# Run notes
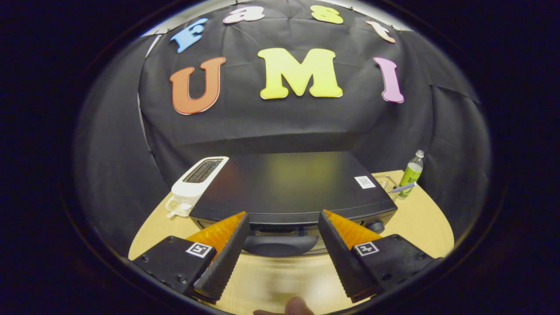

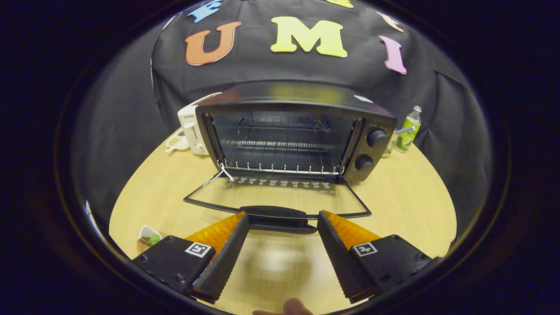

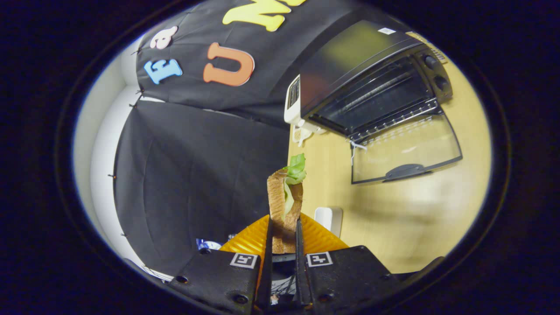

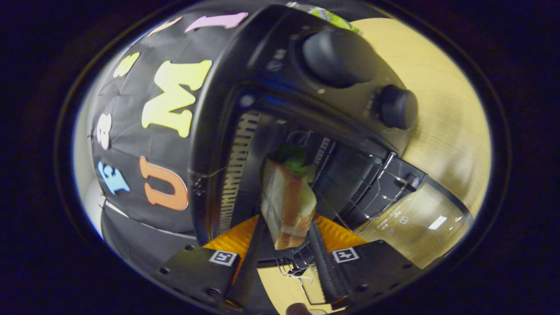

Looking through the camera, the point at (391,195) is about 14.2cm away.
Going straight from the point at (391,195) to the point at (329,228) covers 11.7cm.
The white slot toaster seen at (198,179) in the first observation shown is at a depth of 31.7cm.
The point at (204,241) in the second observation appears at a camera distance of 7.5cm.
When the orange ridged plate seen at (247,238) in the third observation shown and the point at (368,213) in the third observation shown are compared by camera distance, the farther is the point at (368,213) in the third observation shown.
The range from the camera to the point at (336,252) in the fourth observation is 6.2cm.
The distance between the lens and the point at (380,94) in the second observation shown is 54.0cm.
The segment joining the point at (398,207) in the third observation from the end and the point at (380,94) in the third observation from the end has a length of 64.8cm.
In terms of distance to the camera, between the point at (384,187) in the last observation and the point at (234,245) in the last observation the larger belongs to the point at (384,187) in the last observation.
